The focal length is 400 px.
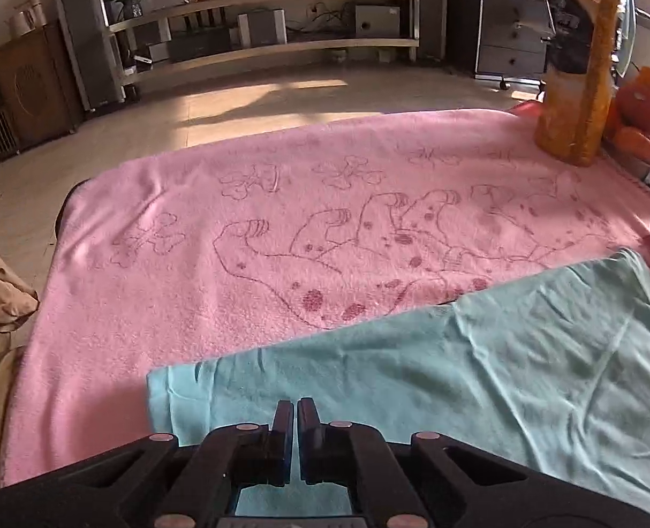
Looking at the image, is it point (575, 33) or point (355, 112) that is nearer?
point (575, 33)

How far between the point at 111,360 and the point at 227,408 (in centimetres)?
9.4

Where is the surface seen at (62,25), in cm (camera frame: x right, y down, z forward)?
(-131.8, -131.7, 147.3)

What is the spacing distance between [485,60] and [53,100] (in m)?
2.40

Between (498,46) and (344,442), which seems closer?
(344,442)

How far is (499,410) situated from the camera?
195mm

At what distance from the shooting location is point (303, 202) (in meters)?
0.35

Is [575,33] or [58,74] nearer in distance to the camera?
[575,33]

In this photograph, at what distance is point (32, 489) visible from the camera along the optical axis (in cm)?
5.1

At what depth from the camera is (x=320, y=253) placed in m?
0.30

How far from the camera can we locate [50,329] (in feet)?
0.81

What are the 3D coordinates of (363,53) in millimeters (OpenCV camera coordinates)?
(253, -1302, 2203)

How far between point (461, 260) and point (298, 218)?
0.14 m

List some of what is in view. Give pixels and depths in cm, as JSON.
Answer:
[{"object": "teal garment", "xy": [477, 364], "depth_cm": 21.9}, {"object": "orange bottle", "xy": [577, 60], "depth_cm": 35.9}, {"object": "pink blanket", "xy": [194, 279], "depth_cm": 28.3}, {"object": "floor", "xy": [268, 96], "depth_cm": 178.7}]

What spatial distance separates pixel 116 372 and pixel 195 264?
106mm

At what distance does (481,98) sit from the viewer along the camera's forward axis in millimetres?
1815

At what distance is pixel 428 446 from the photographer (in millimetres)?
84

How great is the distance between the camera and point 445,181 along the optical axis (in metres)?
0.39
